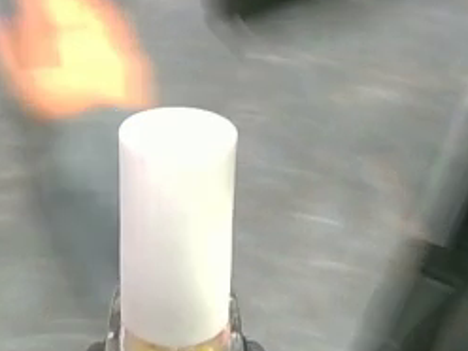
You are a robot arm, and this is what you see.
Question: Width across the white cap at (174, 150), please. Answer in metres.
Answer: Looks like 0.015 m.

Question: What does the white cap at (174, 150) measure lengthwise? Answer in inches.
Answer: close to 1.3 in

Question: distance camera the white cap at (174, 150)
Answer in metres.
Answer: It's roughly 0.094 m from the lens.

